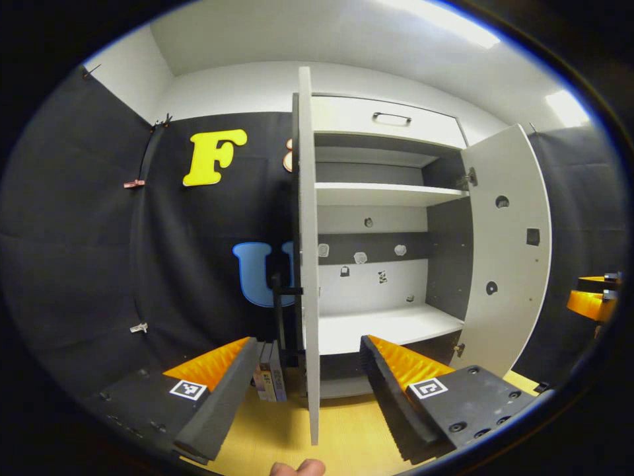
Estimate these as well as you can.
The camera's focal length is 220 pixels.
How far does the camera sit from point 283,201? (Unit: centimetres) 87.6 cm
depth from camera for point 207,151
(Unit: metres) 0.808 m
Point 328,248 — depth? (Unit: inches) 30.0 in
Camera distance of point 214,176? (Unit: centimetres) 81.5 cm
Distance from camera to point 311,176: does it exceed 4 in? yes
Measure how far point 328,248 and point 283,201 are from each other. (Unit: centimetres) 30.7 cm
